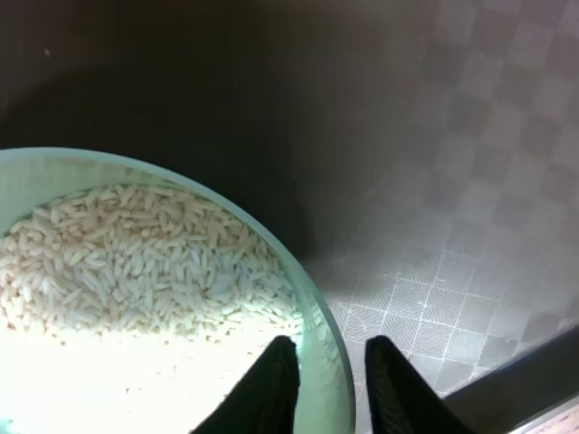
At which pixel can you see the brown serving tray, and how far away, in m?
(481, 181), 0.116 m

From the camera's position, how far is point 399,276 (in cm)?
12.3

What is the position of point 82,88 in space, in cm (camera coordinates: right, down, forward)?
(-5.8, -3.7, 11.7)

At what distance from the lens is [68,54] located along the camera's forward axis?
0.12 metres

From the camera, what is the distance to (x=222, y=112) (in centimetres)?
11.6

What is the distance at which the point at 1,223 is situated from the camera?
0.373 feet

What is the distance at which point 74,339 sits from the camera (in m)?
0.12

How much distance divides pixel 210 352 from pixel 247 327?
1.4 centimetres

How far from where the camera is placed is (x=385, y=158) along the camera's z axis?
116 millimetres

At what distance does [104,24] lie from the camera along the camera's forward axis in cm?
11.3

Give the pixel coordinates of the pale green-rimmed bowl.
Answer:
(315, 306)

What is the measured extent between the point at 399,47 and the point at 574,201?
0.07 metres

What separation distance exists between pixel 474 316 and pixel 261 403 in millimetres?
91

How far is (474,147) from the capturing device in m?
0.11

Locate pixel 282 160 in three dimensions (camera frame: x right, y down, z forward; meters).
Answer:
(-0.002, -0.017, 0.118)

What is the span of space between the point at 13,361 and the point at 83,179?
58 mm
